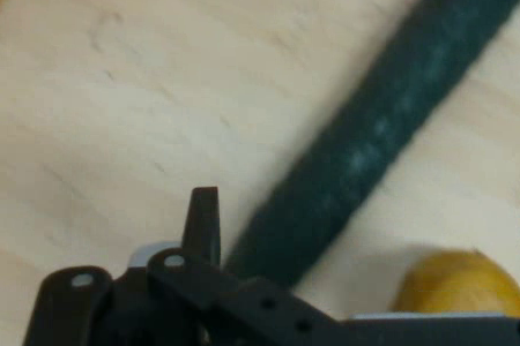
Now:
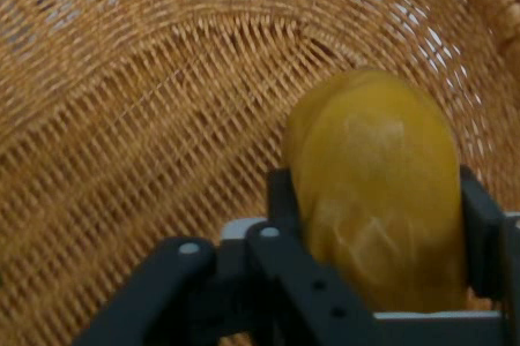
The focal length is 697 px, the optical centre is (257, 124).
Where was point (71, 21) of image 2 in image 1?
out of view
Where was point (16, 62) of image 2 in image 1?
out of view
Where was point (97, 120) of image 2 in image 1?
out of view
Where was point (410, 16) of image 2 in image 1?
out of view
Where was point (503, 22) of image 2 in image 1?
out of view
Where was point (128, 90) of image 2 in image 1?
out of view
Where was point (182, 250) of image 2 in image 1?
on the gripper
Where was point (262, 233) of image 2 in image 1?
on the gripper
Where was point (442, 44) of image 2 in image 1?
out of view
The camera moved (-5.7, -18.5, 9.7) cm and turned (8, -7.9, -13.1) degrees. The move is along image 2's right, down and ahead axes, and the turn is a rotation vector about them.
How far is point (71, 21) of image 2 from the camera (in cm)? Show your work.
Match in image 1: out of view, so can't triangulate
Depth ≈ 33.5 cm
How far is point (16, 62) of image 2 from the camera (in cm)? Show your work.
Match in image 1: out of view, so can't triangulate
Depth ≈ 32.9 cm
